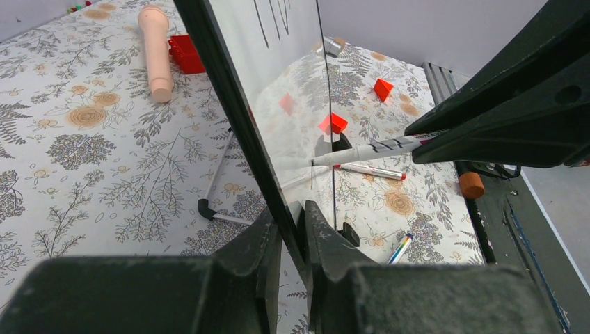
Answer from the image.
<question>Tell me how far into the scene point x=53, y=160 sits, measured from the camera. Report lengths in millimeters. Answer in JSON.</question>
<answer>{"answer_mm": 313}</answer>
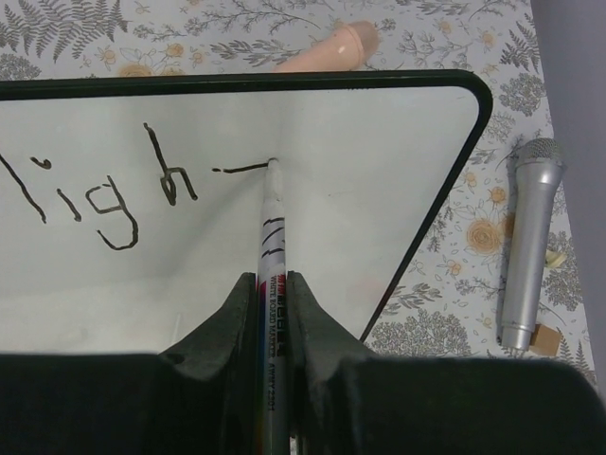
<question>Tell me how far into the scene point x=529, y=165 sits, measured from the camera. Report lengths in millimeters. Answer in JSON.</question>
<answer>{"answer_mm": 470}</answer>
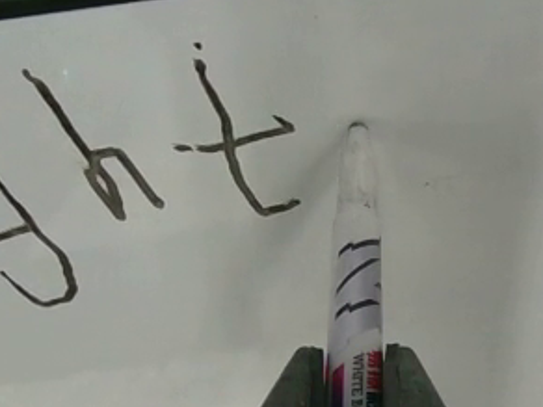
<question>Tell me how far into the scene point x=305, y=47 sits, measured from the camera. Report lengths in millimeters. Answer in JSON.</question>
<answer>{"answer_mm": 176}</answer>
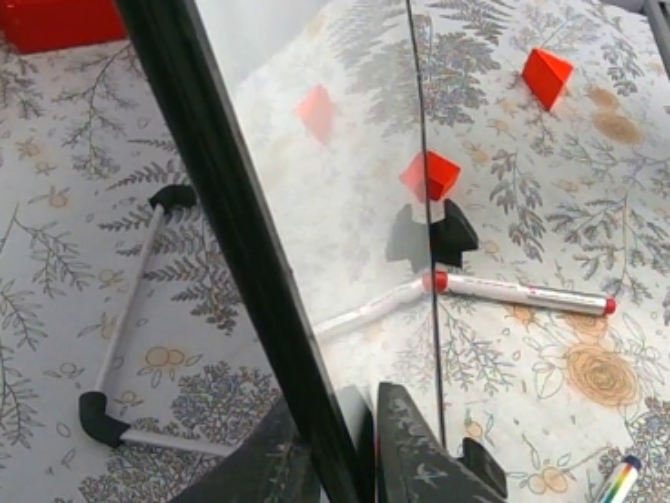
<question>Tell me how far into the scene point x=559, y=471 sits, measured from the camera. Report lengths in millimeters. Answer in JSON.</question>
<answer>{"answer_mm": 349}</answer>
